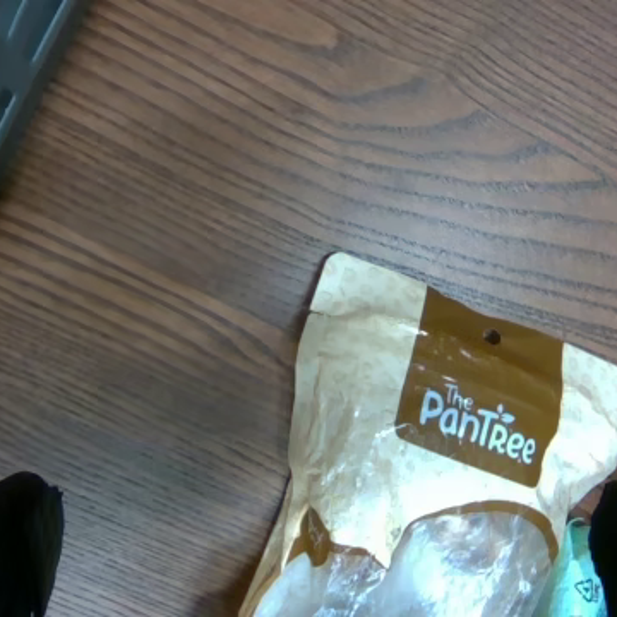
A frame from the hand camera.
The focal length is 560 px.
gripper has to go left to reach the tan pouch at (460, 422)? (yes/no) Answer: No
If we only count the gripper's forward direction, how far is the tan pouch at (460, 422) from the fingertips? Answer: 4.1 inches
